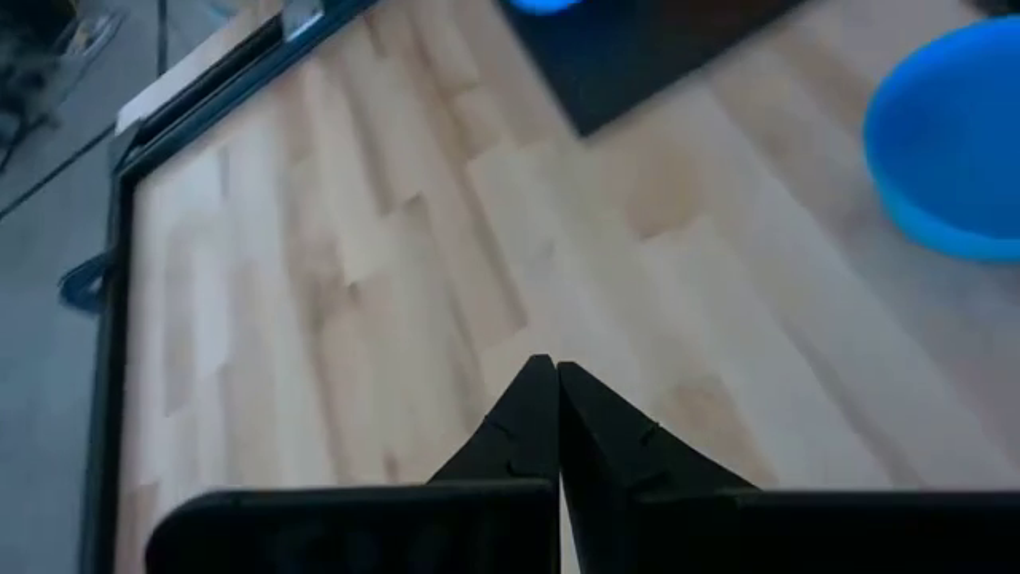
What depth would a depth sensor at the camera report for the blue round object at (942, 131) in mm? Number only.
273
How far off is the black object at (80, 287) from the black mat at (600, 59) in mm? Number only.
591
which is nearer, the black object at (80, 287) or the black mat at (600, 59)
black mat
